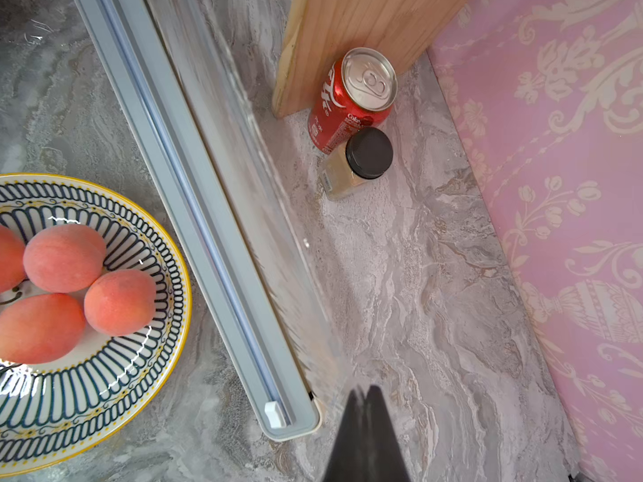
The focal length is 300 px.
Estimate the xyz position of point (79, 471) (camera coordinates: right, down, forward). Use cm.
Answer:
(-20.2, 18.1, 28.8)

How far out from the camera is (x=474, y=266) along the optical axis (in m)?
0.414

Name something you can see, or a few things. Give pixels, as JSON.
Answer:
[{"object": "film", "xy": [252, 180]}, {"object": "box", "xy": [210, 230]}]

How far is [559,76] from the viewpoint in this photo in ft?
0.941

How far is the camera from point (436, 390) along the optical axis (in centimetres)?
38.3

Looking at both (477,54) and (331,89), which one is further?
(477,54)

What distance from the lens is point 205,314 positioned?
0.321m

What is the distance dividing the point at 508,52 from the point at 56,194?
474 mm

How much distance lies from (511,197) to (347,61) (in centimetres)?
29.7

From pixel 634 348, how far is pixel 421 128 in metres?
0.368

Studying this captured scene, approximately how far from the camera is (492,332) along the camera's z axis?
1.357ft

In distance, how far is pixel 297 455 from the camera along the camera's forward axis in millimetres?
332

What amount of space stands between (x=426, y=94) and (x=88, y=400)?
490 millimetres

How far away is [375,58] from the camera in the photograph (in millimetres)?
260

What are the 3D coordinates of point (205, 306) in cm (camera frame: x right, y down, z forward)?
(-11.4, 6.1, 32.1)

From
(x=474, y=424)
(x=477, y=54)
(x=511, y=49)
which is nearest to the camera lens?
(x=511, y=49)

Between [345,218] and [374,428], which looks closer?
[374,428]

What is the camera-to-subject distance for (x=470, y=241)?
16.33 inches
